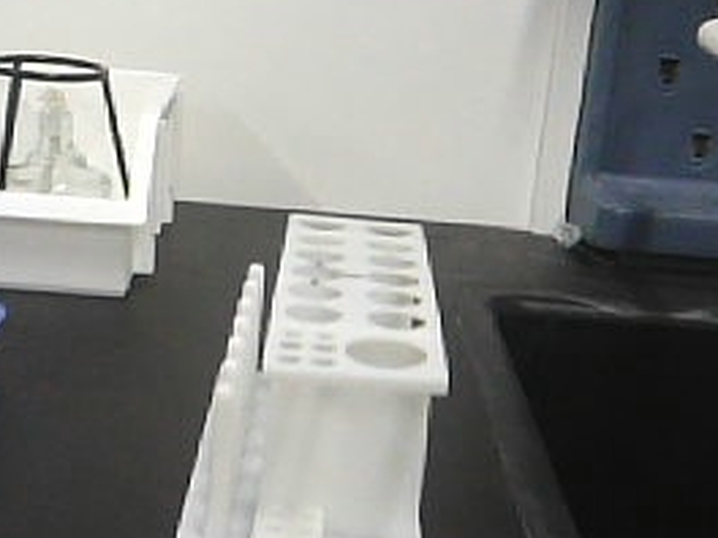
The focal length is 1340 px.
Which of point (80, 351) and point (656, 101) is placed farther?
point (656, 101)

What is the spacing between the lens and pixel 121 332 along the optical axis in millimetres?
784

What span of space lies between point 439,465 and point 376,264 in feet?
0.340

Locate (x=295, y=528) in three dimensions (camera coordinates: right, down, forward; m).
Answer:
(-0.025, 0.102, 0.524)

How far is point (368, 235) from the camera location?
665 mm

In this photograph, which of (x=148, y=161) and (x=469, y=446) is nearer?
(x=469, y=446)

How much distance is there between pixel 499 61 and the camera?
108.7 centimetres

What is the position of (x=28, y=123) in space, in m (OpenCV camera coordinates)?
(-0.218, -0.096, 0.891)

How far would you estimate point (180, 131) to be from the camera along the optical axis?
1.096 m

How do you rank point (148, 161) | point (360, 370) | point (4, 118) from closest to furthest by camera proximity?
point (360, 370), point (148, 161), point (4, 118)

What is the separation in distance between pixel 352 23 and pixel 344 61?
0.100 ft

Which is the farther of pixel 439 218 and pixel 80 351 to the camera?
pixel 439 218

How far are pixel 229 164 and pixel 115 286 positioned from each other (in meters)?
0.279

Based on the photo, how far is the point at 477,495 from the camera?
61.5cm

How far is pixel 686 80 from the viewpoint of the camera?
1065 millimetres

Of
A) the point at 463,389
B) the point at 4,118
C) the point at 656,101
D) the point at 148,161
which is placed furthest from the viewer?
the point at 656,101

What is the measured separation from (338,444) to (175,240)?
0.495 meters

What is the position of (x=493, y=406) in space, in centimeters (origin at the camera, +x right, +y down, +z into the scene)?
(7.2, 7.4, 72.5)

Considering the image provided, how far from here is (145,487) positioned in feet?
1.946

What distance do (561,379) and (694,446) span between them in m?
0.107

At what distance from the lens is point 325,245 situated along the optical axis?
0.643m

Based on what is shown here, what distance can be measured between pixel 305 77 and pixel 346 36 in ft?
0.150

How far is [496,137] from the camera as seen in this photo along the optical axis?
1.103 m
